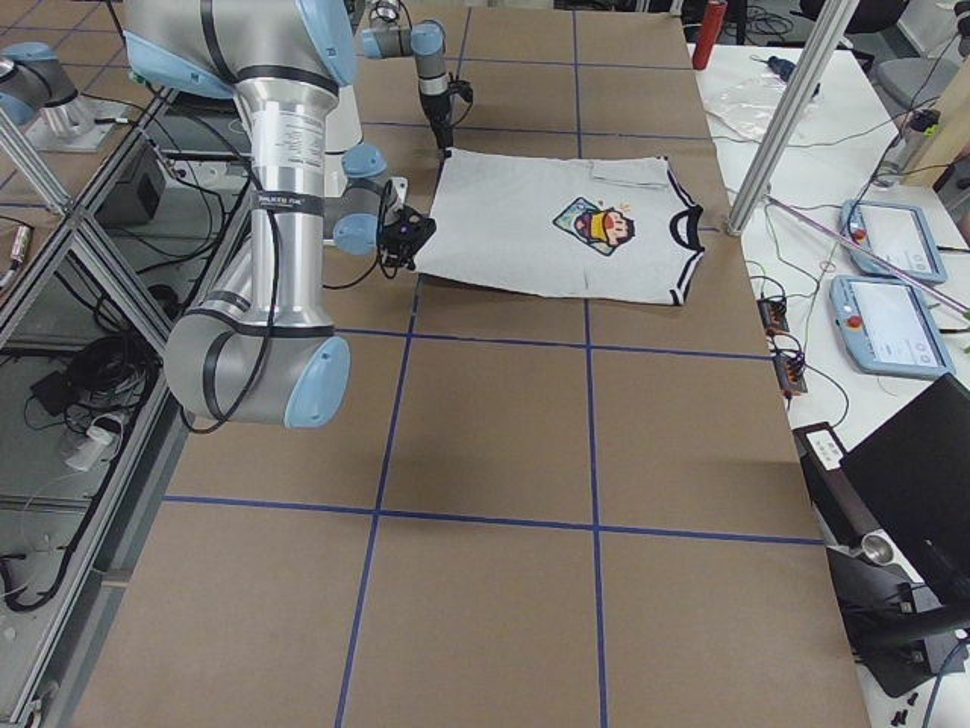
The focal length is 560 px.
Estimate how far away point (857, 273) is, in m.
1.485
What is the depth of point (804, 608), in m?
0.929
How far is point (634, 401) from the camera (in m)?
1.158
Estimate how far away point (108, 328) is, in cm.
209.8
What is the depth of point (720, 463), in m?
1.080
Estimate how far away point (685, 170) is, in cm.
159.8
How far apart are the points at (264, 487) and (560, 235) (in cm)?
90.7
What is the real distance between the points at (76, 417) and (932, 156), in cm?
284.4
